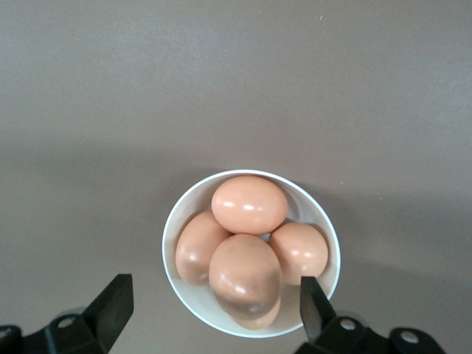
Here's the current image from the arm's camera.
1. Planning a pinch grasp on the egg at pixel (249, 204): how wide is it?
roughly 51 mm
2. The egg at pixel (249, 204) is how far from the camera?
roughly 184 mm
